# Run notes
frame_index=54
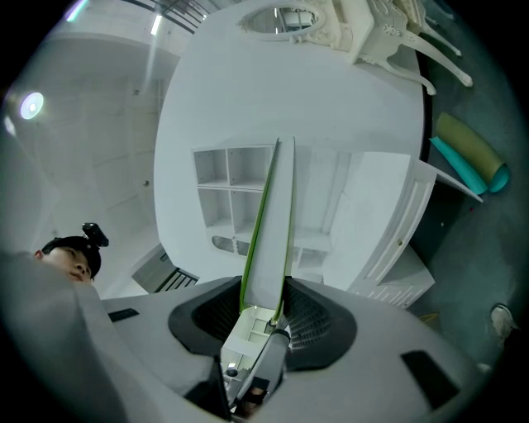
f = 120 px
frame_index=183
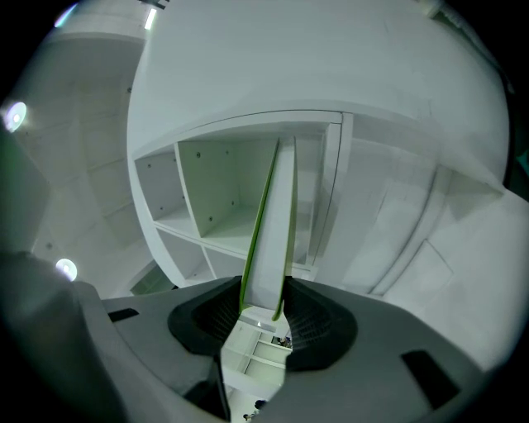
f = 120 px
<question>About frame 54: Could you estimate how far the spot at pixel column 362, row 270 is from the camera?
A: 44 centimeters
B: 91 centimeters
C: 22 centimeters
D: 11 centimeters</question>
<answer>A</answer>
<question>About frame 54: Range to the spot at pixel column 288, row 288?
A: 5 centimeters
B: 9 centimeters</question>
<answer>B</answer>
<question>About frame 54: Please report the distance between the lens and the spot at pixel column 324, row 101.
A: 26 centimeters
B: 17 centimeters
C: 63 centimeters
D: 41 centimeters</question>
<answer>C</answer>
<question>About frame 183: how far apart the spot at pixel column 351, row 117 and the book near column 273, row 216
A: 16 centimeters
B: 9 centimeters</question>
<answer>A</answer>
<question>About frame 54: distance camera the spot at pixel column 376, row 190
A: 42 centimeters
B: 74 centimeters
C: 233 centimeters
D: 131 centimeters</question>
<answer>A</answer>
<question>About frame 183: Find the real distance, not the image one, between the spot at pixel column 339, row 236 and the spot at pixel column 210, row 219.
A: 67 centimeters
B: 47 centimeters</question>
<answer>B</answer>
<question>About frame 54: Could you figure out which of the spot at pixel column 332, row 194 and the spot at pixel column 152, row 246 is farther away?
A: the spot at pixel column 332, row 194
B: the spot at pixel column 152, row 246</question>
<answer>B</answer>
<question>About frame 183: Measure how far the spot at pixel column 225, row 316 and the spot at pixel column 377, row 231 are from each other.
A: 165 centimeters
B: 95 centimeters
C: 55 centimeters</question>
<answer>C</answer>
